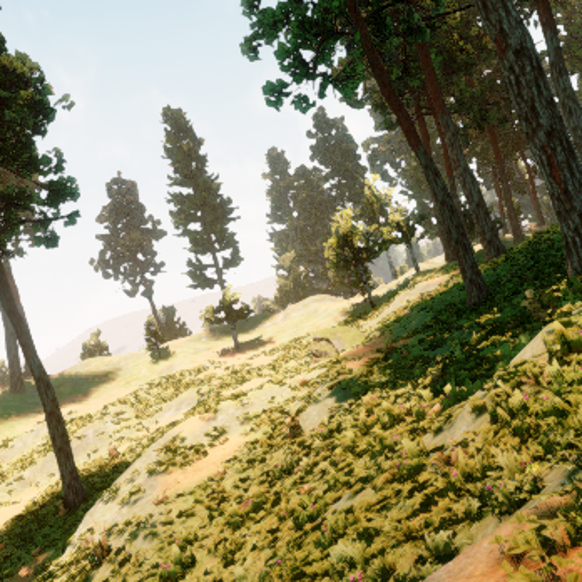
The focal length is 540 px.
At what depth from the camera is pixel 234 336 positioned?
45.9 m

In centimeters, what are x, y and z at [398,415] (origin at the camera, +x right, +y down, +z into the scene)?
(243, 270, 1189)

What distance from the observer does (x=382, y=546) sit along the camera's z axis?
534 cm

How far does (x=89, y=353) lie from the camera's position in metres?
61.7

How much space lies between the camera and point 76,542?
1719 cm

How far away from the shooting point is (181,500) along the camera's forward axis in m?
14.6

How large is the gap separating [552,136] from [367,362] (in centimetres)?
898

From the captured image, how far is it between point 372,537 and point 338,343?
20287 millimetres

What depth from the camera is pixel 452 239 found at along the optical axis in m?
18.0

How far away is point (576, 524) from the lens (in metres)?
2.38

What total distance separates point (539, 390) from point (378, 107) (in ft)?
122

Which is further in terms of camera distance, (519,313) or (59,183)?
(59,183)

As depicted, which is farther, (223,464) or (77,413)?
(77,413)

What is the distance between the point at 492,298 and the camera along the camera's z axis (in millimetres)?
16957

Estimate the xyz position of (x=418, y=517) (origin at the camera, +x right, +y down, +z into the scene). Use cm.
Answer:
(123, 211, 516)

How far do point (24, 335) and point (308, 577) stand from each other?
19.6 meters

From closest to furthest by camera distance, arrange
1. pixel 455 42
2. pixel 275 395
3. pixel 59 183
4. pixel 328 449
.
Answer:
1. pixel 328 449
2. pixel 275 395
3. pixel 59 183
4. pixel 455 42

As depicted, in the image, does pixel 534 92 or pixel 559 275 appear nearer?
pixel 534 92

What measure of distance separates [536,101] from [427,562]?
44.3 ft

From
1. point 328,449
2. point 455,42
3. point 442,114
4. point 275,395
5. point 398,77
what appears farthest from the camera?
point 455,42

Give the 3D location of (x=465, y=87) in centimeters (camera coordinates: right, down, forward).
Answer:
(1579, -1830, 4521)

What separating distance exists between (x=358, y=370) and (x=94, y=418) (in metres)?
20.9

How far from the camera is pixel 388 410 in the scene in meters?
12.2
